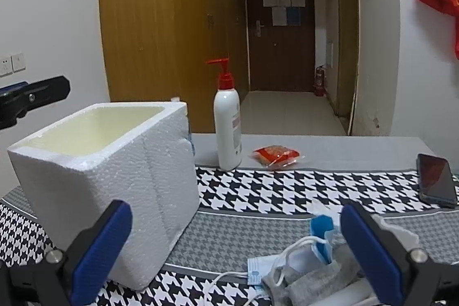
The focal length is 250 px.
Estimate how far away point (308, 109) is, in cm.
308.6
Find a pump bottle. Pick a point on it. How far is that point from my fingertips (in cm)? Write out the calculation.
Where the fingertips would meet: pixel (237, 199), depth ≈ 12.9 cm
Pump bottle: pixel (227, 125), depth ≈ 43.2 cm
Ahead = object depth - fingertip depth = 43.2 - 12.9 = 30.3 cm
Right of the fingertips ≈ -1.4 cm
Down from the fingertips ≈ -4.4 cm
Straight-line distance = sqrt(ahead^2 + right^2 + down^2) = sqrt(30.3^2 + (-1.4)^2 + (-4.4)^2) = 30.6 cm
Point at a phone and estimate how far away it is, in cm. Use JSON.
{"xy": [436, 179], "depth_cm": 34.4}
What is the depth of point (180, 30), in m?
1.467
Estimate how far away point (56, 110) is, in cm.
117.9
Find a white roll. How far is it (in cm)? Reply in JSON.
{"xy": [329, 303], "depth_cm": 18.5}
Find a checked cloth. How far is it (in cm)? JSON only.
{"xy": [297, 182], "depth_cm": 41.5}
